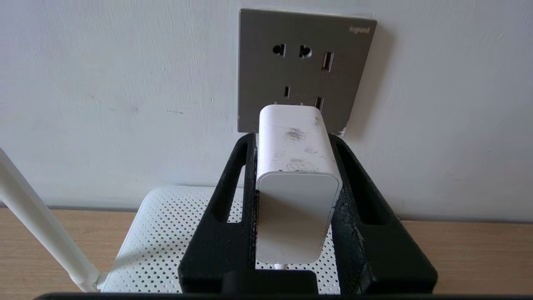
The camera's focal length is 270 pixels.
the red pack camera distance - Not in frame
white adapter pixel - (297, 183)
the dark-grey wall socket z distance from camera - 17.6 centimetres
